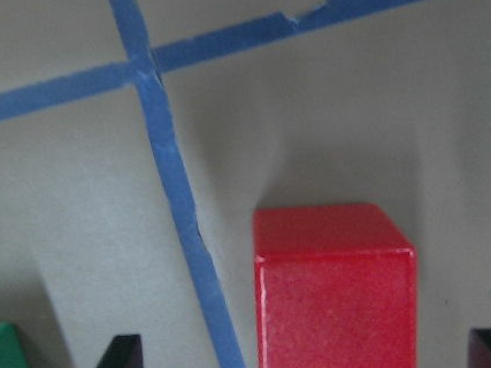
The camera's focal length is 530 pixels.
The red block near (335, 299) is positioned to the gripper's right.
